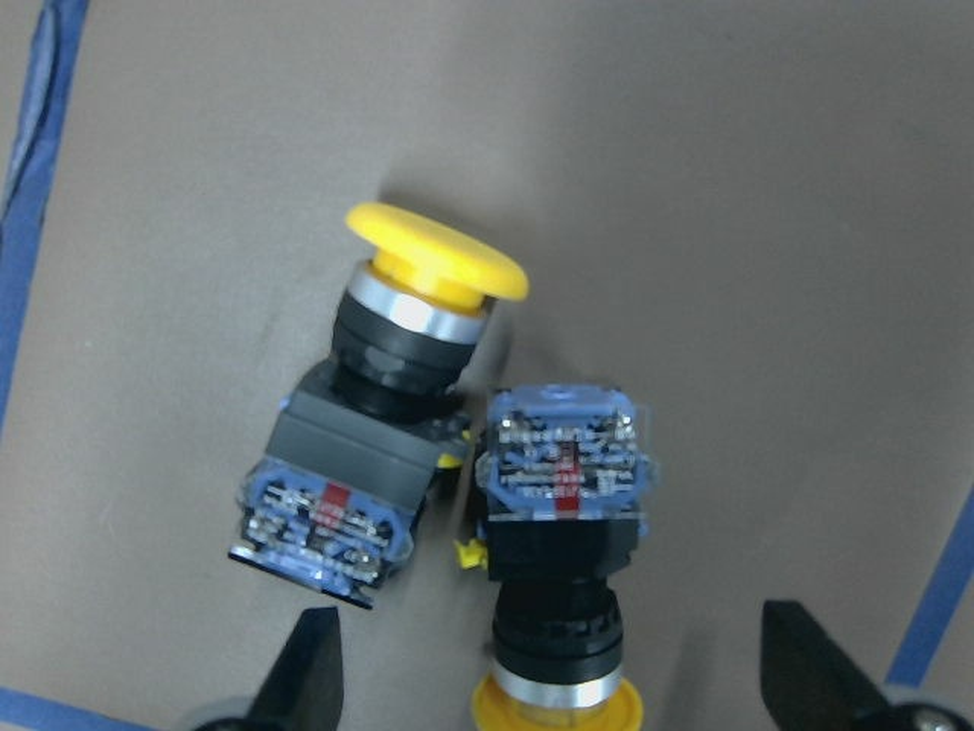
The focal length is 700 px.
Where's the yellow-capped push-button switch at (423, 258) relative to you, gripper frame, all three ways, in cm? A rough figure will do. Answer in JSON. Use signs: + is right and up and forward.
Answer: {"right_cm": -3, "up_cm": 8, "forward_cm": -1}
